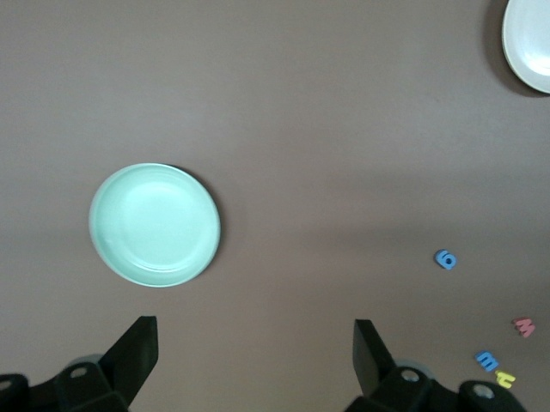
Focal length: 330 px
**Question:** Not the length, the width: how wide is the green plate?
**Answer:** 8 in

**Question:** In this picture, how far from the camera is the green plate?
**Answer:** 21 in

